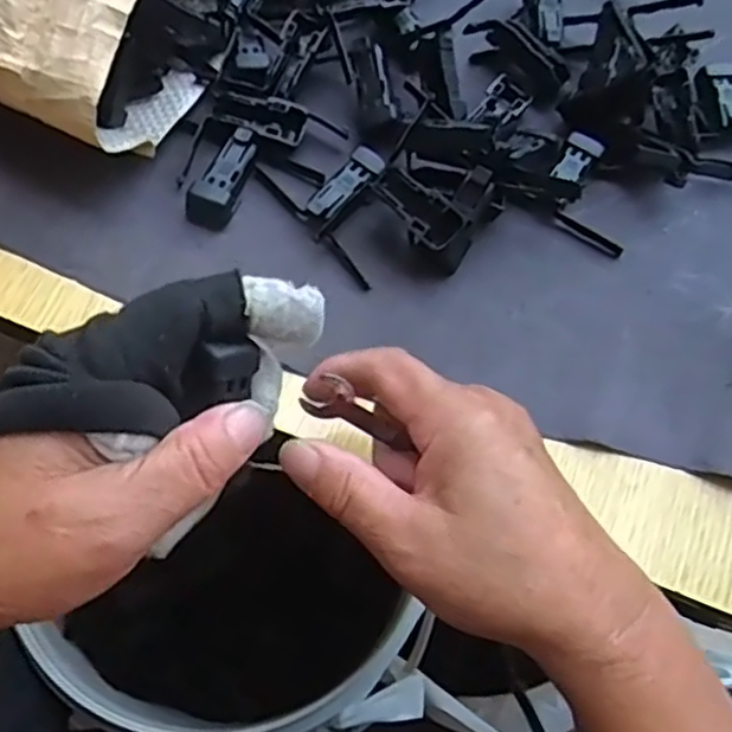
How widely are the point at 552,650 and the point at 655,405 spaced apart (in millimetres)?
141

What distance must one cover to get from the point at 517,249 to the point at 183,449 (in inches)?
8.46

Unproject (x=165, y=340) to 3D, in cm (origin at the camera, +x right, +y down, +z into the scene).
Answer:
(-6.0, -0.8, 23.1)

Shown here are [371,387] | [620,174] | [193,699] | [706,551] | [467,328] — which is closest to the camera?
[371,387]

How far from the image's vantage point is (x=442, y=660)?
69.0 cm

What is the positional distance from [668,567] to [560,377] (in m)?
0.09

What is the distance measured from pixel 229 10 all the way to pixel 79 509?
11.49 inches

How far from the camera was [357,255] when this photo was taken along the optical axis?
37.0cm

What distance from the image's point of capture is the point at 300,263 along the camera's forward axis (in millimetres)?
368

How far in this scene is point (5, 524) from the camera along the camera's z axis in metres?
0.21

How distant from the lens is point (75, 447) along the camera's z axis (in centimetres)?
21.9

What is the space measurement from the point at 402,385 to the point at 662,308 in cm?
16.4

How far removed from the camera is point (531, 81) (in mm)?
418

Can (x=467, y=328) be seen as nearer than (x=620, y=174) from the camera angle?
Yes

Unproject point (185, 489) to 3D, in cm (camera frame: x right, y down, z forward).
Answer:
(-5.2, 3.6, 22.6)

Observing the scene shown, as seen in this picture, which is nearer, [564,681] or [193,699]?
[564,681]

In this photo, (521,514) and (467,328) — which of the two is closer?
(521,514)

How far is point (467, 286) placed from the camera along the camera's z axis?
1.213 feet

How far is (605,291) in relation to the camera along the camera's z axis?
0.37 m

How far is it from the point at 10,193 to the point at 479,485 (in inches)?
10.66

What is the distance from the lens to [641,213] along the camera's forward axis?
391 mm

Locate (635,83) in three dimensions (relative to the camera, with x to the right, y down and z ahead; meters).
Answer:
(0.132, -0.139, 0.381)

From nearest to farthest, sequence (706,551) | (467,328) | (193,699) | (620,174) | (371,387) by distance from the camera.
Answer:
(371,387)
(706,551)
(467,328)
(620,174)
(193,699)
